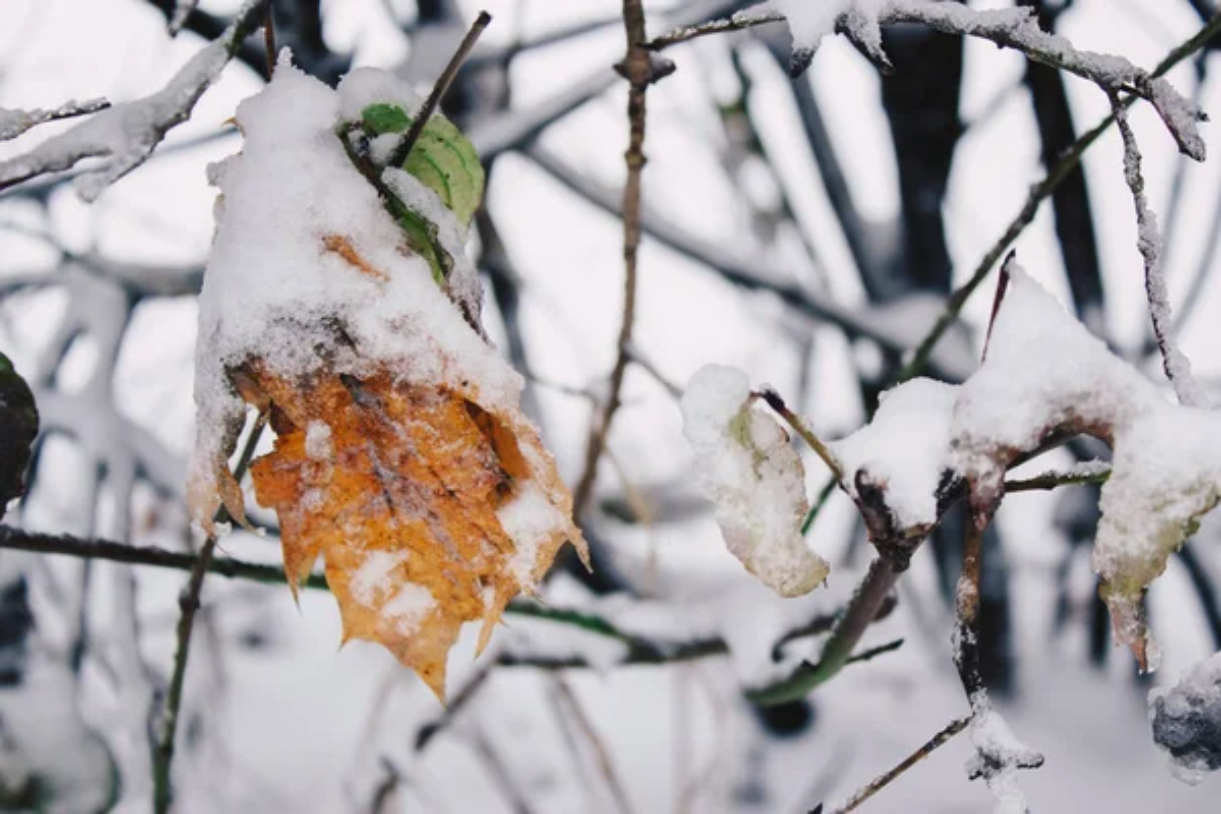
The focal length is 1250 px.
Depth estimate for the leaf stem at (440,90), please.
7.8 inches.
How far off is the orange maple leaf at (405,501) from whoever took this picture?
8.4 inches.
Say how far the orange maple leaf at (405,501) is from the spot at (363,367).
1.0 inches.
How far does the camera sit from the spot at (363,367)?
8.1 inches.
